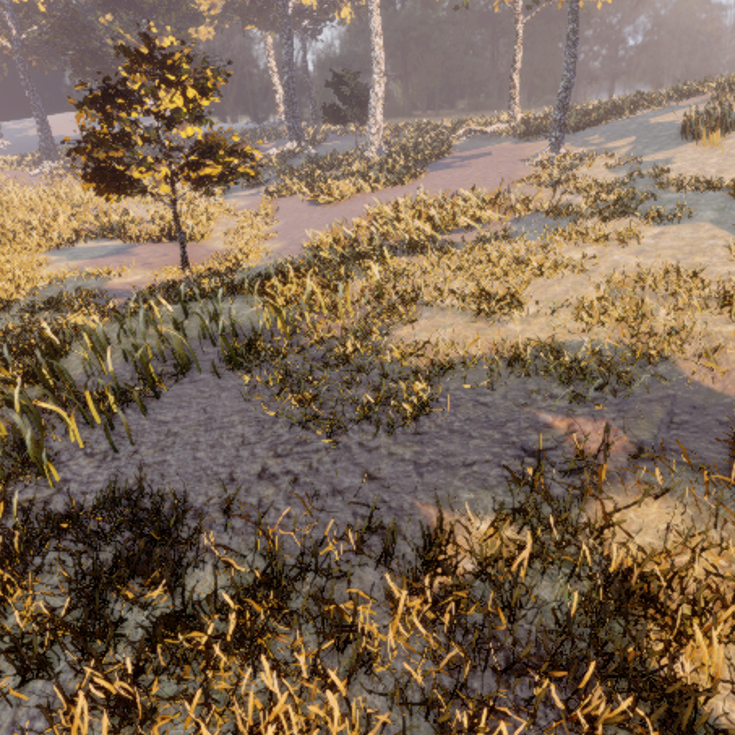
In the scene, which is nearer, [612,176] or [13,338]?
[13,338]

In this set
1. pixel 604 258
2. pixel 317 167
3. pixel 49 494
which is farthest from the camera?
pixel 317 167

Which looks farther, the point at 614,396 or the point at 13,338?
the point at 13,338

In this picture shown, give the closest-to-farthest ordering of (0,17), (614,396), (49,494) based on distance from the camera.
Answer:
(614,396)
(49,494)
(0,17)

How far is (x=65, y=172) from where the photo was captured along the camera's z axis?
55.6 m

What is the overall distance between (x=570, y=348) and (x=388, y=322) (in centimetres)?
406

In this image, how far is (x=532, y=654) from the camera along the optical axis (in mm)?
4179

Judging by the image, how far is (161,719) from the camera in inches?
174

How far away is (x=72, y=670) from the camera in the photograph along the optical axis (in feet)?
17.4

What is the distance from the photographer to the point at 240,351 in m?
10.5

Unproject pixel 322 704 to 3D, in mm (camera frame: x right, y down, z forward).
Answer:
(-322, 2627, 4346)

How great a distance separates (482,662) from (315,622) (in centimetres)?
151

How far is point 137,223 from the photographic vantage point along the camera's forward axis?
2892 cm

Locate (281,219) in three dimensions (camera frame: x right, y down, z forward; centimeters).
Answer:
(-407, -730, 2551)

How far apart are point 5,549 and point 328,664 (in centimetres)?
460

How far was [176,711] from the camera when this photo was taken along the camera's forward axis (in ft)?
15.3

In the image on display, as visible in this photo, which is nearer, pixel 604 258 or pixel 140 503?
pixel 140 503

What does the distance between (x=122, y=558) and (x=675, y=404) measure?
667cm

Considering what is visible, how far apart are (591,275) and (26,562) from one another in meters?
10.5

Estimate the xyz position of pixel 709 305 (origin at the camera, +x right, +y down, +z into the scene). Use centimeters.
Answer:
(580, -105, 814)

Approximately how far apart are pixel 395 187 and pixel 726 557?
80.6ft

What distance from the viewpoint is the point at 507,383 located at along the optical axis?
7713 mm

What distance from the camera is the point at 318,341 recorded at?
35.6 feet
